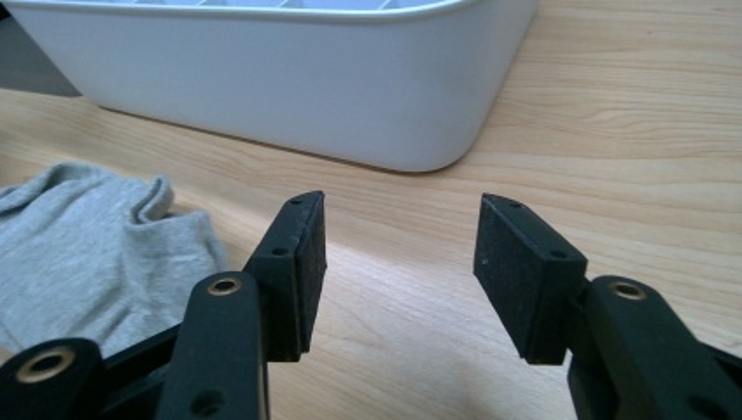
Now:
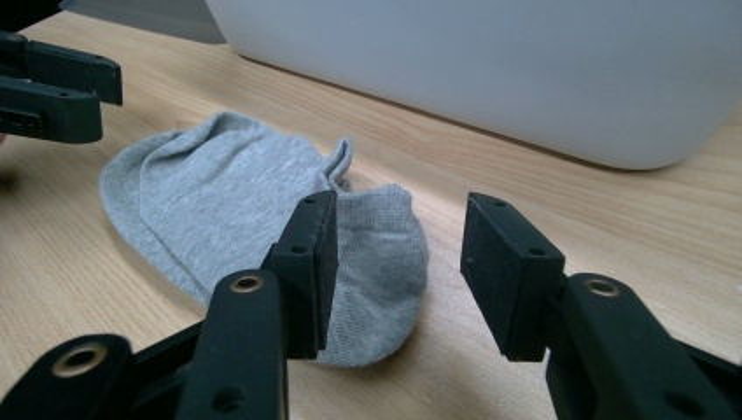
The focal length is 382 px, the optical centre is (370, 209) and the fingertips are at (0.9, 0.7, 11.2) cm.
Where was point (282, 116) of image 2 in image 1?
[132, 160]
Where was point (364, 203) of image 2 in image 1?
[158, 232]
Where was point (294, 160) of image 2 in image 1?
[125, 200]
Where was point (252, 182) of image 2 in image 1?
[82, 227]
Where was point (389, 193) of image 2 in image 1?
[178, 220]
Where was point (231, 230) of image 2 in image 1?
[50, 275]
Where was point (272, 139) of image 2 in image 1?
[111, 183]
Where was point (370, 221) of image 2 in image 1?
[165, 247]
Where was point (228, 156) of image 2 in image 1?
[62, 205]
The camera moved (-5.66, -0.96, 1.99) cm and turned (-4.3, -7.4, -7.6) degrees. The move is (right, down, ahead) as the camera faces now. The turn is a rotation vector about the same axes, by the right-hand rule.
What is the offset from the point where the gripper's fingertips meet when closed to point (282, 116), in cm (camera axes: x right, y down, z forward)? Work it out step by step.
Match in image 1: (132, 160)
Lens distortion: small
With the camera's turn undone = (132, 160) rotated by (4.3, 7.4, 7.6) degrees = (202, 108)
Disparity in x = 202 − 282 = -80 px
Pixels from centre = 202 − 370 = -168 px
Depth = (focal length × move right − pixels from centre × move ahead) / disparity = (382 × (-5.66) − (-168) × 1.99) / (-80) = (-2162.12 − (-334.32)) / (-80) = -1827.8 / (-80) = 22.8 cm
Right of the camera = (x − centre x) × depth / focal length = (282 − 370) × 22.8 / 382 = -5.3 cm
Down from the camera = (y − centre y) × depth / focal length = (116 − 209) × 22.8 / 382 = -5.6 cm
From the fingertips = (right, down, depth) − fingertips = (-5.3, -5.6, 22.8) − (0.9, 0.7, 11.2) = (-6.2, -6.3, 11.6) cm
Between the fingers? no
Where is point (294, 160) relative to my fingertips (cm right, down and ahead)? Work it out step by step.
Match in image 1: (125, 200)
Lens distortion: small
With the camera's turn undone = (125, 200) rotated by (4.3, 7.4, 7.6) degrees = (193, 146)
Disparity in x = 193 − 294 = -101 px
Pixels from centre = 193 − 370 = -177 px
Depth = (focal length × move right − pixels from centre × move ahead) / disparity = (382 × (-5.66) − (-177) × 1.99) / (-101) = (-2162.12 − (-352.23)) / (-101) = -1809.89 / (-101) = 17.9 cm
Right of the camera = (x − centre x) × depth / focal length = (294 − 370) × 17.9 / 382 = -3.6 cm
Down from the camera = (y − centre y) × depth / focal length = (160 − 209) × 17.9 / 382 = -2.3 cm
From the fingertips = (right, down, depth) − fingertips = (-3.6, -2.3, 17.9) − (0.9, 0.7, 11.2) = (-4.5, -3.0, 6.7) cm
Between the fingers? no
